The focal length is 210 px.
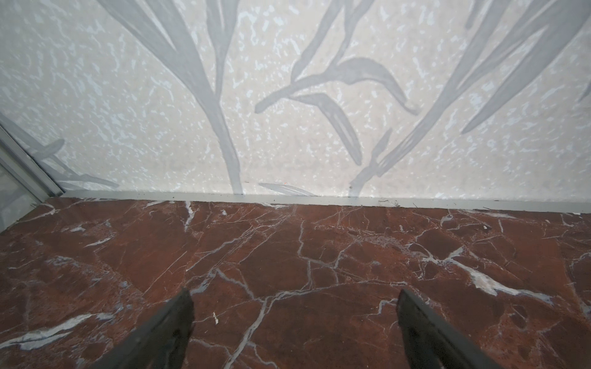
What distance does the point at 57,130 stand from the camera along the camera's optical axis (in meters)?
0.34

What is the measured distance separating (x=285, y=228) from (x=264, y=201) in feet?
0.21

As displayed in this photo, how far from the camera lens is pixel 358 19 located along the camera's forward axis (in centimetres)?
22.0

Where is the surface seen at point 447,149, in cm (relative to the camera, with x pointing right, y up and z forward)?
(21.5, 4.4, 29.0)

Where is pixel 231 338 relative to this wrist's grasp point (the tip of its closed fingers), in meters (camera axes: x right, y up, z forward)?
(-0.059, -0.087, 0.102)

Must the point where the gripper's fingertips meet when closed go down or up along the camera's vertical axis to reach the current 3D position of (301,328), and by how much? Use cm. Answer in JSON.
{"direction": "down", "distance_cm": 7.9}

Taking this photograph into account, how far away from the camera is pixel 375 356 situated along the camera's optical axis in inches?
7.03

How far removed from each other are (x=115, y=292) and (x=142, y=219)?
0.11m

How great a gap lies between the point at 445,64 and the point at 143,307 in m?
0.42

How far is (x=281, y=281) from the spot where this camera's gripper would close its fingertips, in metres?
0.15

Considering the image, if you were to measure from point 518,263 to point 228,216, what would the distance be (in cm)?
36.0

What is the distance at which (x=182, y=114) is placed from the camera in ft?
1.00

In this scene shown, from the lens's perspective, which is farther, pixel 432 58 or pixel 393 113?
pixel 393 113

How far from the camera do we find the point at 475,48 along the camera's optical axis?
0.732 feet

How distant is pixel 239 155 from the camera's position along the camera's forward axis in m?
0.34

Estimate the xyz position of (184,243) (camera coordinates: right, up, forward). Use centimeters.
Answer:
(-15.0, -7.7, 28.3)

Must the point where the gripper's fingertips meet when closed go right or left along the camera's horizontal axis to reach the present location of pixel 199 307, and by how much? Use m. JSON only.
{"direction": "left", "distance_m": 0.099}

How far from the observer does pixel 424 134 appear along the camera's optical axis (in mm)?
282

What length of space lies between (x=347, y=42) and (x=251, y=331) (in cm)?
30.1

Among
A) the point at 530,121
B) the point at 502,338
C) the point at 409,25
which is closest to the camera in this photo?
the point at 502,338

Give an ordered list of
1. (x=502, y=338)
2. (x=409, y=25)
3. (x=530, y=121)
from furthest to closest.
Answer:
(x=530, y=121)
(x=409, y=25)
(x=502, y=338)

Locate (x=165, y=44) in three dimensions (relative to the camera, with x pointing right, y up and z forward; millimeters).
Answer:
(-158, 160, 253)

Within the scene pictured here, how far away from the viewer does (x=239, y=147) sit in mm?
327

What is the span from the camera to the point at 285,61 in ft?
0.82

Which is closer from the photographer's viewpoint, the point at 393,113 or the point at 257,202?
the point at 393,113

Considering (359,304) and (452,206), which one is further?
(452,206)

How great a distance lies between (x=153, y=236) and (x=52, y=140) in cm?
26.3
